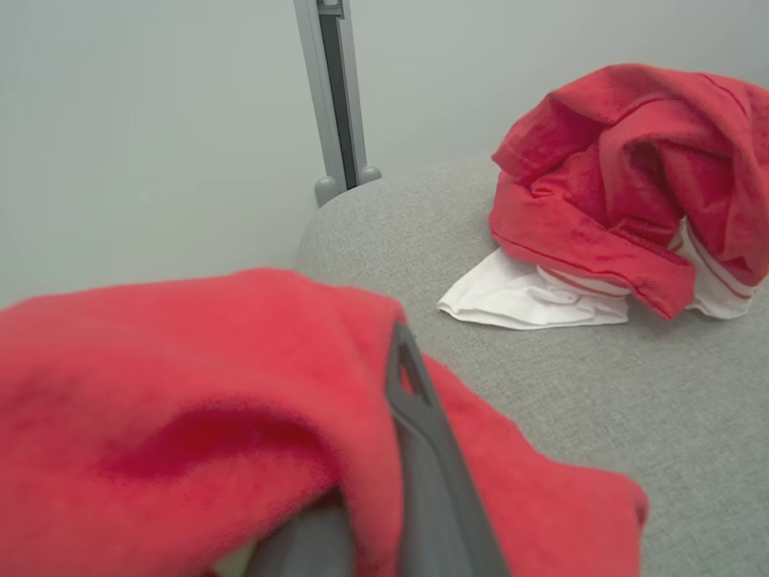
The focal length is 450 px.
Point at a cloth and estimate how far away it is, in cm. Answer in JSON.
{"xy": [648, 148], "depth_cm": 22.6}
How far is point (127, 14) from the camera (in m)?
0.56
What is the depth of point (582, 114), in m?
0.27
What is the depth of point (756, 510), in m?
0.18
